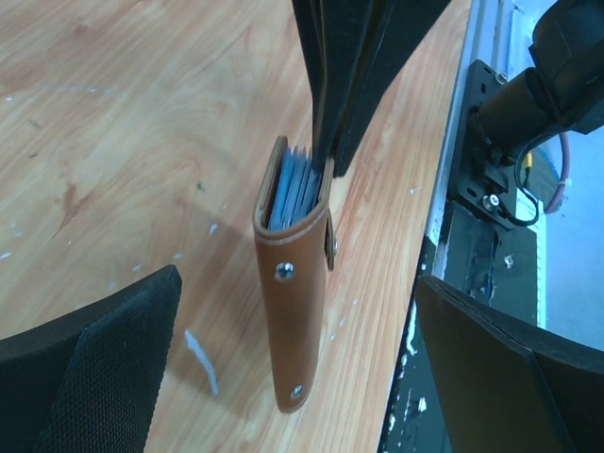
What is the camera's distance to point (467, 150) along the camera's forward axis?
0.36m

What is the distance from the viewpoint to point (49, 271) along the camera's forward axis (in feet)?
0.60

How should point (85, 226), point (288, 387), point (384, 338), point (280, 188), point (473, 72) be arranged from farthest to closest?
point (473, 72)
point (384, 338)
point (85, 226)
point (288, 387)
point (280, 188)

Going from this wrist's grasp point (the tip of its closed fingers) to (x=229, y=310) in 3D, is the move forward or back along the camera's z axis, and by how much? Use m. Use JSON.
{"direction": "forward", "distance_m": 0.065}

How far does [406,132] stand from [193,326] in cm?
23.7

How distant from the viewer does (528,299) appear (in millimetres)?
330

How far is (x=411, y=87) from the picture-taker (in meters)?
0.37

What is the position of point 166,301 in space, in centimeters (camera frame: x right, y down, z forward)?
(-4.6, 2.5, 13.8)

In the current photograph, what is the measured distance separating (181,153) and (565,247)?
0.36 metres

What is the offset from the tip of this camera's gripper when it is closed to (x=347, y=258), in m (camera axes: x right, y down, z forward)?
(0.031, 0.000, 0.115)

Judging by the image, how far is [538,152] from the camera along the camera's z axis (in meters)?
0.44

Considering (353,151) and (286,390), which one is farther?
(286,390)

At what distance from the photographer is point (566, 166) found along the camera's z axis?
0.43m

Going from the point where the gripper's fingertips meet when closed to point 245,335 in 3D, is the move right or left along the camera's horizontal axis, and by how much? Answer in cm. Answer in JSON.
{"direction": "left", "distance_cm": 2.8}

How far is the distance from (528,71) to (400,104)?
0.11 metres

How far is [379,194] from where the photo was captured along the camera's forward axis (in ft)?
0.99

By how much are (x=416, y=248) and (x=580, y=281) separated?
20.0 cm

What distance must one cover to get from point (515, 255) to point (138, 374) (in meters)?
0.32

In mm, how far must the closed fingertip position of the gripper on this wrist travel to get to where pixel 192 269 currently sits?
86

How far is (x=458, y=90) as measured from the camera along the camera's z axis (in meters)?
0.41

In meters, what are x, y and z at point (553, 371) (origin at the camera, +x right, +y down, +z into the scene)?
(0.044, 0.026, 0.071)

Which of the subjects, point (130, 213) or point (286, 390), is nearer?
point (286, 390)

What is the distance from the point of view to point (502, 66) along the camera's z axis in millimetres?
481

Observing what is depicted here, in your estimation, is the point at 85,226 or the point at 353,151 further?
the point at 85,226

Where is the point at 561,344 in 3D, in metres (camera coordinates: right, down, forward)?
(0.055, 0.025, 0.085)

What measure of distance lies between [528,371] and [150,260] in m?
0.17

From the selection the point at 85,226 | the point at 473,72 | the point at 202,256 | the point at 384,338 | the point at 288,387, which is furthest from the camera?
the point at 473,72
